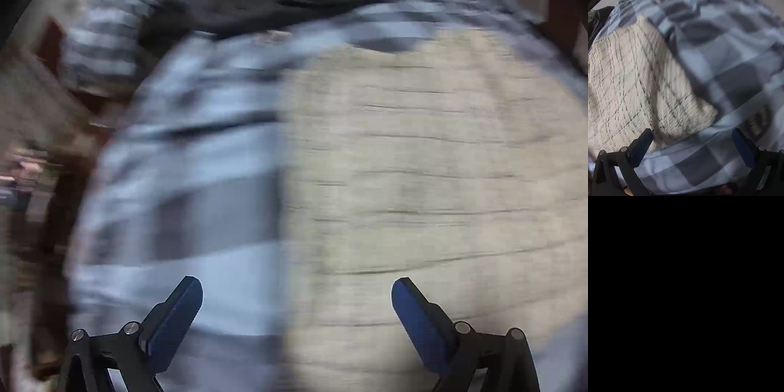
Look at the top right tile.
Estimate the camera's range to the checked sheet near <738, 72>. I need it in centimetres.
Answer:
10.0 cm
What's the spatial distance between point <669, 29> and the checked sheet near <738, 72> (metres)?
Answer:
0.116 m
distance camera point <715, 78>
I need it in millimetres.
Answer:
102 mm
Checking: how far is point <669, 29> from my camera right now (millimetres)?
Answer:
112 mm
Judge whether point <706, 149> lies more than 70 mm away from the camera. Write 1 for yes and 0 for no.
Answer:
1
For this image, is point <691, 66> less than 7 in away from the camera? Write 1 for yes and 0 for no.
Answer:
1
